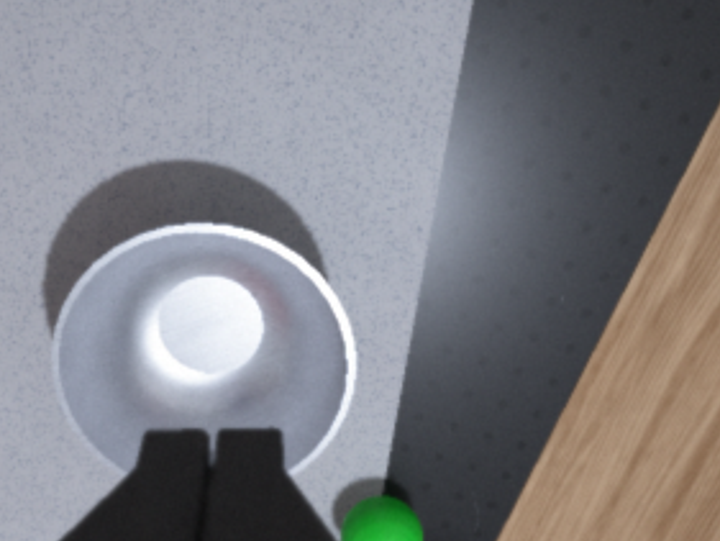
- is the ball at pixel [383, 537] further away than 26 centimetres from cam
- Yes
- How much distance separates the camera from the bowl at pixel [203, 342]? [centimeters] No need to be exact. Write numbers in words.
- Forty-three centimetres
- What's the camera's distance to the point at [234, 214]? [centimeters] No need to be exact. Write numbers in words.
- Forty-two centimetres
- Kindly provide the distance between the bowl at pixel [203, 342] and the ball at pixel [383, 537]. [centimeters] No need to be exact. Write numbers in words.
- Thirteen centimetres
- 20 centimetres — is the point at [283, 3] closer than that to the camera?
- No
